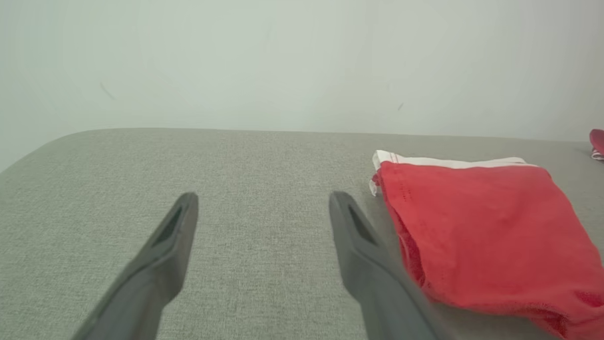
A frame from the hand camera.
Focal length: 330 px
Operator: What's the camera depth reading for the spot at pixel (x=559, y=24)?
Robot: about 65 cm
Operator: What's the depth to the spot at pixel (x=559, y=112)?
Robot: about 72 cm
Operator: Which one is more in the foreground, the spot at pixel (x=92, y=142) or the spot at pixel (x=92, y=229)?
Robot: the spot at pixel (x=92, y=229)
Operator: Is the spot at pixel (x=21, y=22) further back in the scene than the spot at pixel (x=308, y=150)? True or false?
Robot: true
